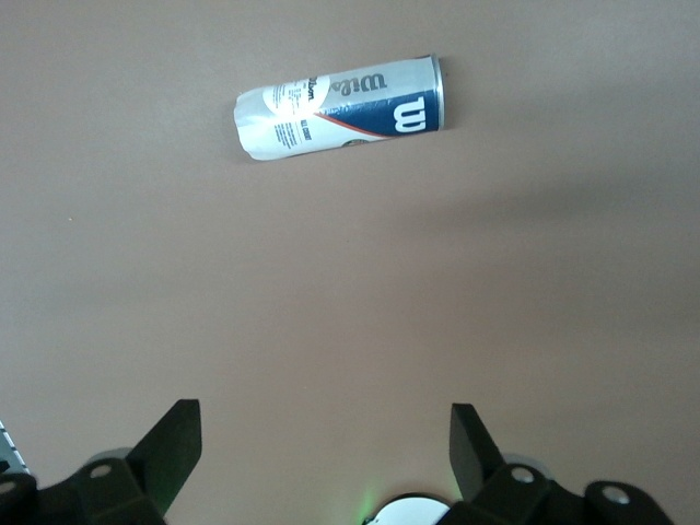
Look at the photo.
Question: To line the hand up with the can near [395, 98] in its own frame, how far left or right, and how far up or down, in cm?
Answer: 5.0 to the right, 20.2 up

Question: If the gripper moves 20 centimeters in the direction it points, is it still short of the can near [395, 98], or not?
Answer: yes

